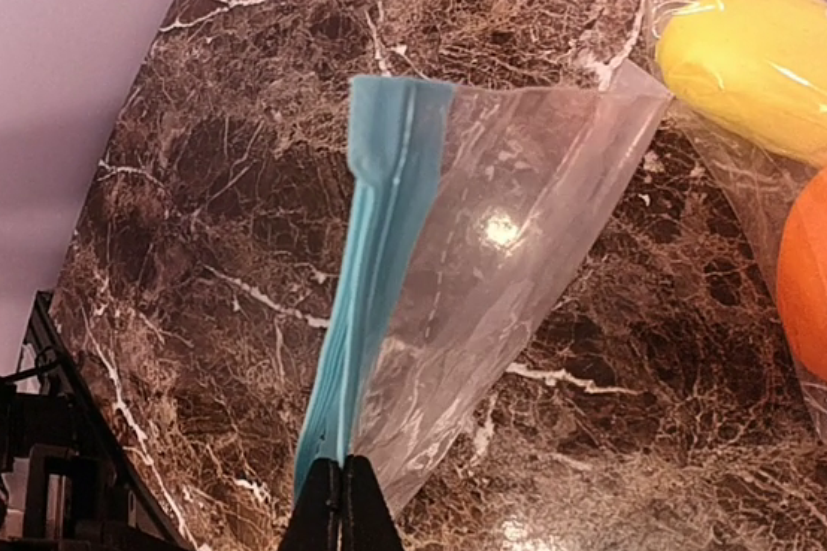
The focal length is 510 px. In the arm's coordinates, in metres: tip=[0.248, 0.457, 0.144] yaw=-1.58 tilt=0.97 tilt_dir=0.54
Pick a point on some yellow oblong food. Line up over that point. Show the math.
Yellow oblong food: pixel (744, 54)
Spot straight below the gripper: (532, 425)
Gap right in the picture ≈ 0.107 m
Gap up in the picture ≈ 0.110 m
Picture right, in the arm's axes = (cos(yaw), sin(yaw)) = (cos(-1.58), sin(-1.58)) = (-0.009, -1.000)
Picture up, in the arm's axes = (-sin(yaw), cos(yaw)) = (1.000, -0.009)
Move = gap right × picture right + gap up × picture up = 0.107 × (-0.009, -1.000) + 0.110 × (1.000, -0.009) = (0.109, -0.108) m
Goal = tip + move = (0.248, 0.457) + (0.109, -0.108) = (0.357, 0.349) m
Length of the move = √(0.109² + (-0.108)²) = 0.153 m
Lined up before the move (within 0.02 m)? 0.153 ≥ 0.02, so no
